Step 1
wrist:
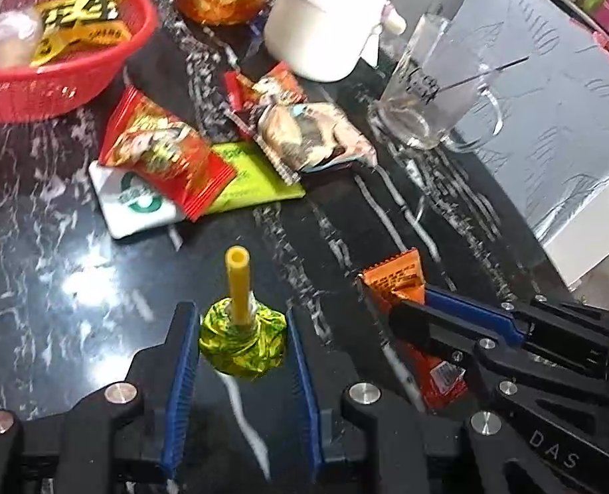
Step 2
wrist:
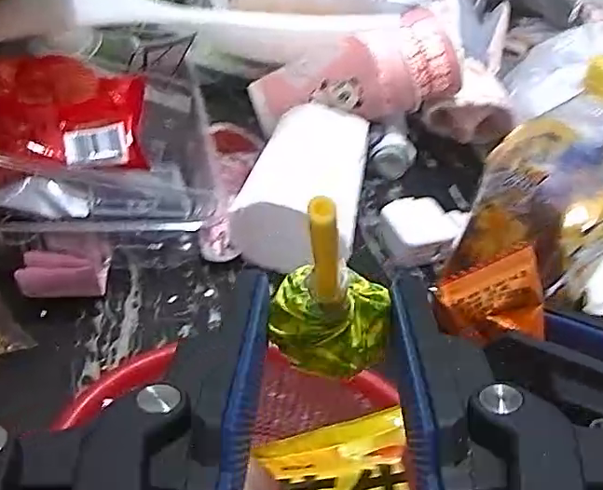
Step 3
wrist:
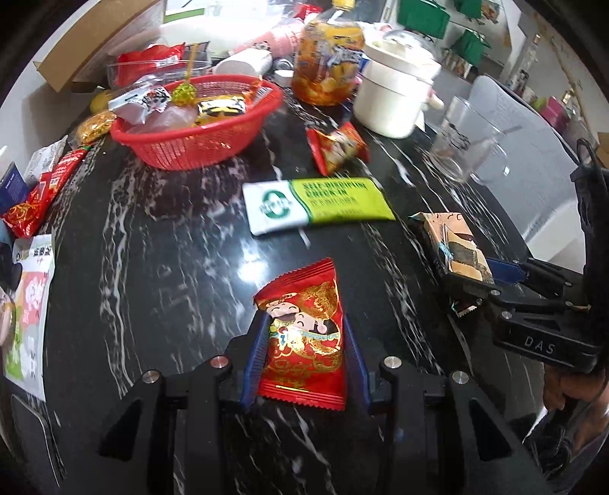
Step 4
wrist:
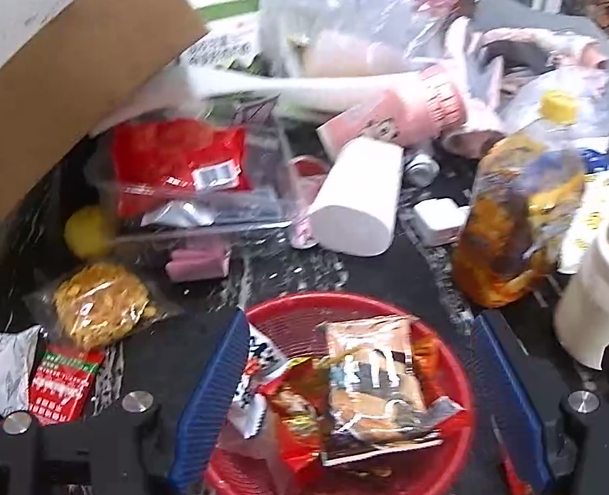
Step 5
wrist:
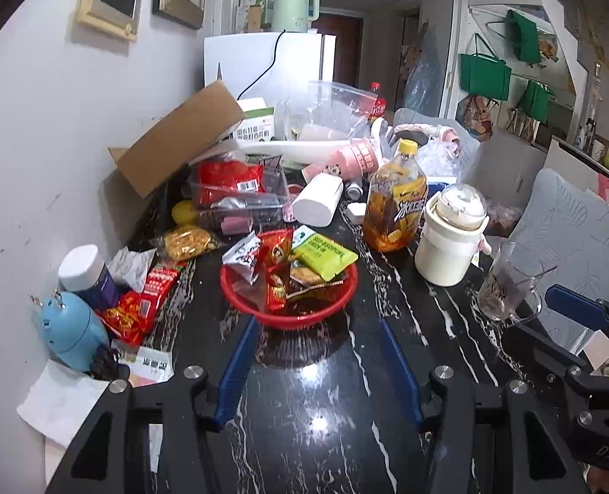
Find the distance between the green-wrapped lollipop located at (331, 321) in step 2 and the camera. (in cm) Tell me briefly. Approximately 11.9 cm.
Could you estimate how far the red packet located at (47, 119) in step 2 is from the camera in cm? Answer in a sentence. The red packet located at (47, 119) in step 2 sits about 34.2 cm away.
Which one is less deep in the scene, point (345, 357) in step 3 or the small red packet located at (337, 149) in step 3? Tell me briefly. Looks like point (345, 357) in step 3.
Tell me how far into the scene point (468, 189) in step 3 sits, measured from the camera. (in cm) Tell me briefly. Approximately 27.2 cm.
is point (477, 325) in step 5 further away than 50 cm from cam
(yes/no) no
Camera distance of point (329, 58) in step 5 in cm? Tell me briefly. About 86.2 cm.
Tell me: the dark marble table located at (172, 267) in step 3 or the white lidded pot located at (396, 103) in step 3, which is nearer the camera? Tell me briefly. The dark marble table.
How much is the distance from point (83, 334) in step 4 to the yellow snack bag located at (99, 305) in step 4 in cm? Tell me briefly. Around 3.0 cm, point to point.
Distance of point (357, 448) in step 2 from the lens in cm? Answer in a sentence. I'd say 24.0 cm.
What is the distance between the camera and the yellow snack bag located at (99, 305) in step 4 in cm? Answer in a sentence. The yellow snack bag located at (99, 305) in step 4 sits about 34.2 cm away.
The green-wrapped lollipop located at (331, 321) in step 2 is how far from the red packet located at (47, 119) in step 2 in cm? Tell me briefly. Just about 29.7 cm.
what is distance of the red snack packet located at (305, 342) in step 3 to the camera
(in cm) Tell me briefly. Close to 10.5 cm.
